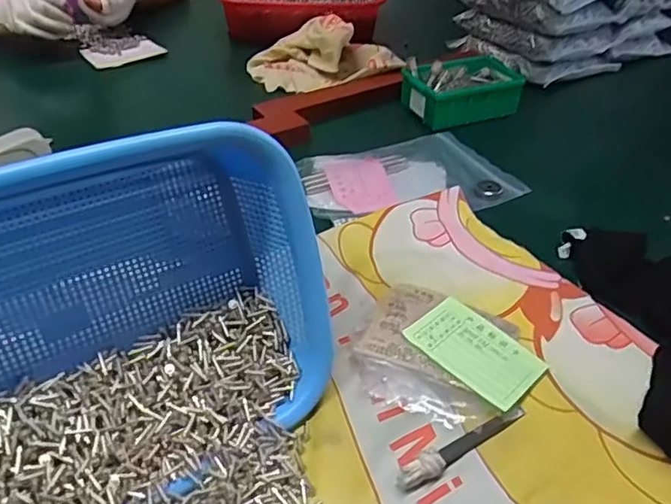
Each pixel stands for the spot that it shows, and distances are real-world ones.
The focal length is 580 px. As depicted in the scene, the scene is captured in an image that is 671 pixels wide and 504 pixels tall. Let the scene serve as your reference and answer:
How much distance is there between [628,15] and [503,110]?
0.997 feet

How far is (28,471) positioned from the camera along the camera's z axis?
33.4cm

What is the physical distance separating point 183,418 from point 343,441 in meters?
0.103

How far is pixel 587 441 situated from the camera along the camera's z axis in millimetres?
377

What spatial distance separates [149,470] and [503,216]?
574mm

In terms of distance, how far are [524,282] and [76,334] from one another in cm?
36.0

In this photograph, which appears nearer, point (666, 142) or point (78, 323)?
point (78, 323)

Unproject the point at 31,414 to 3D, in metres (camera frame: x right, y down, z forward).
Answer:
(-0.176, 0.094, 0.345)

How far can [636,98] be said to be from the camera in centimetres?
102.9

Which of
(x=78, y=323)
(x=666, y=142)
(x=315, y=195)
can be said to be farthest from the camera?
(x=666, y=142)

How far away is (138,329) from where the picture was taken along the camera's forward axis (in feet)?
1.262

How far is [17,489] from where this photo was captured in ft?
1.080

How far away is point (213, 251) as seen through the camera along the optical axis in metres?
0.401

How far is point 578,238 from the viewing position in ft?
1.758

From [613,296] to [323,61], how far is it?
0.536 meters

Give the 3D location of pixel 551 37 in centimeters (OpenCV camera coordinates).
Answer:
(30.0, -29.6, 78.3)

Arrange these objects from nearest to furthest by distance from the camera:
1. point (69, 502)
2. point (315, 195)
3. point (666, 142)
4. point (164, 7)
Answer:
1. point (69, 502)
2. point (315, 195)
3. point (666, 142)
4. point (164, 7)

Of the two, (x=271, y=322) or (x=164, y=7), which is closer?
(x=271, y=322)

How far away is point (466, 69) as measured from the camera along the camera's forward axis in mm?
775

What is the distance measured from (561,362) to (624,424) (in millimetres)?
63

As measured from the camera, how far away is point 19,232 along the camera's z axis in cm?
34.3

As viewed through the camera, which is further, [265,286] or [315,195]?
[315,195]

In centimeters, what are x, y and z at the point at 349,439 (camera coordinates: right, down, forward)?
(1.0, 12.5, 38.5)
